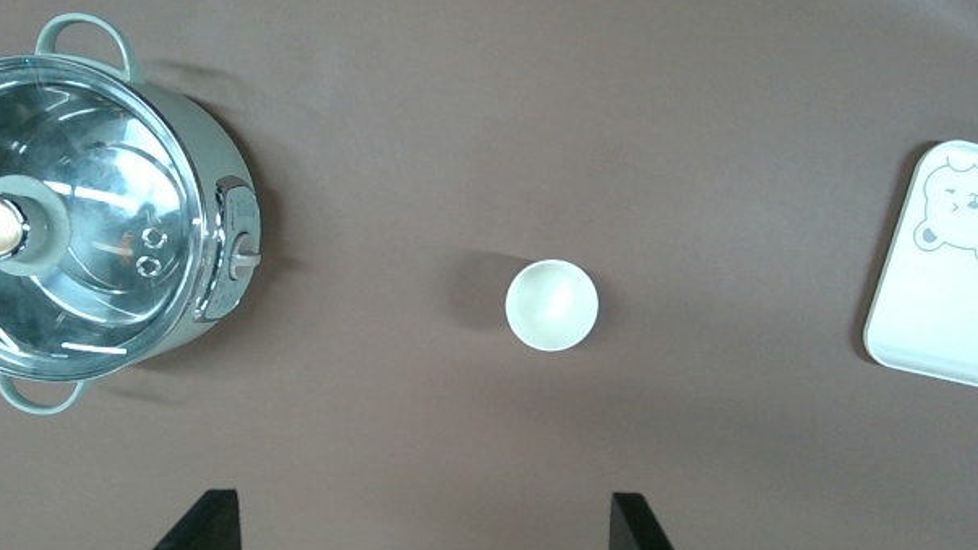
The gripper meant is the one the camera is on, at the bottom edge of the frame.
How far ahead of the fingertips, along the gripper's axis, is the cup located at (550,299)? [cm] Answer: I'd say 37.6 cm.
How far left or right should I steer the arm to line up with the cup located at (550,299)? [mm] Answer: Looks like 83 mm right.
